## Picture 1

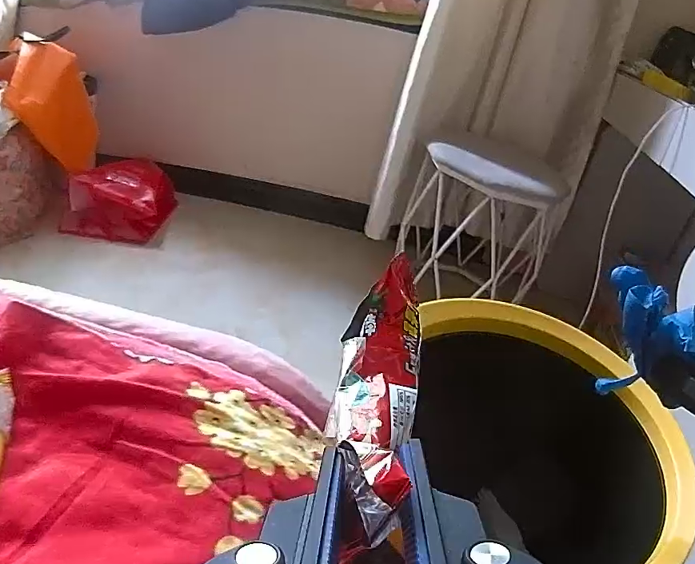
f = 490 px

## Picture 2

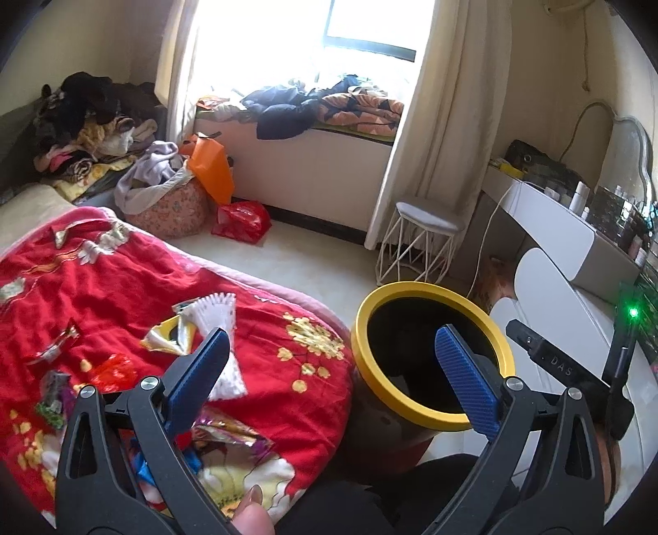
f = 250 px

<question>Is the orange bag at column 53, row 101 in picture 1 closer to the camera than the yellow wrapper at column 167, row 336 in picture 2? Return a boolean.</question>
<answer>False</answer>
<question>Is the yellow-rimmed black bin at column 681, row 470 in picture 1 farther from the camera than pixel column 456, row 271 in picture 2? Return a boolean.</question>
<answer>False</answer>
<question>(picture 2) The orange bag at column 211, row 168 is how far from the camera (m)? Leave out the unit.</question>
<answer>1.3</answer>
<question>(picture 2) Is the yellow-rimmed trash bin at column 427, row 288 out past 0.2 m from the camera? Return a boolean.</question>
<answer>True</answer>
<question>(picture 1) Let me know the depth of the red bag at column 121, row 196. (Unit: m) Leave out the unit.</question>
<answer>1.3</answer>
